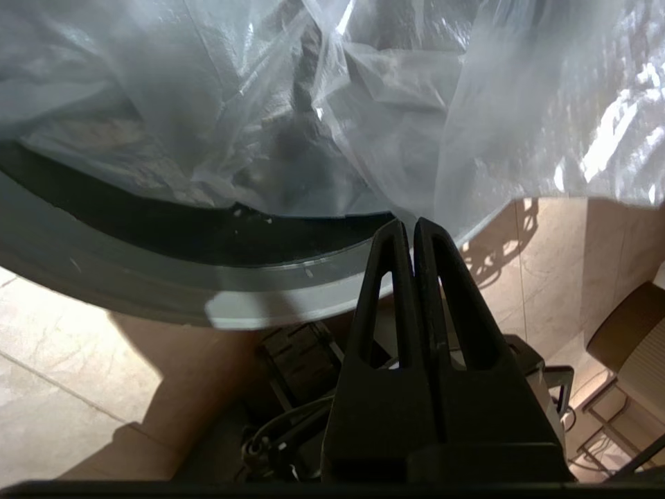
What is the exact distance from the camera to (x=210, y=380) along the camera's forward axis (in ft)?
1.892

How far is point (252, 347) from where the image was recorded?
0.584 m

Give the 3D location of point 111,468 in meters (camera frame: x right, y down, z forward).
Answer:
(-0.272, 0.271, 0.574)

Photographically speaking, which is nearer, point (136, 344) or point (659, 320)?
point (136, 344)

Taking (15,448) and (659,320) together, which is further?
(659,320)

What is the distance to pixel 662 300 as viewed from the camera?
1088 mm

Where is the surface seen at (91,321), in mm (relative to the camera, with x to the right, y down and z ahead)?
(-239, 72, 467)

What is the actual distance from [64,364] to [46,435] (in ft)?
0.317

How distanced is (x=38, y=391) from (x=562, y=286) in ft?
2.948

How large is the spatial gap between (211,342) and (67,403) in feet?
0.510

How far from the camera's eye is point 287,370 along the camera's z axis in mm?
468

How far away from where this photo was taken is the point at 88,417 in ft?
1.699

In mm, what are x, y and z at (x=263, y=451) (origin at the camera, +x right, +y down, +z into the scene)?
(-54, 161, 361)

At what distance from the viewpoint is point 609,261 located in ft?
3.178

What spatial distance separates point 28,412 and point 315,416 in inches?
12.03

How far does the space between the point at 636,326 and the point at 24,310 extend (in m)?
1.250

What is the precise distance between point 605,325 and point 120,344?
1.158m

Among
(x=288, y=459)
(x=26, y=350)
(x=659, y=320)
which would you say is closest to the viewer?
(x=288, y=459)

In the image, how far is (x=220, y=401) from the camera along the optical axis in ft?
1.978

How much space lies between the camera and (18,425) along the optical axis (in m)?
0.481

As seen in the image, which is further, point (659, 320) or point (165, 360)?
point (659, 320)

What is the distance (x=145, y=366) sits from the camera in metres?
0.520

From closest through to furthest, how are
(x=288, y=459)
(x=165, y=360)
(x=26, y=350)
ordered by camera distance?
(x=288, y=459) → (x=26, y=350) → (x=165, y=360)
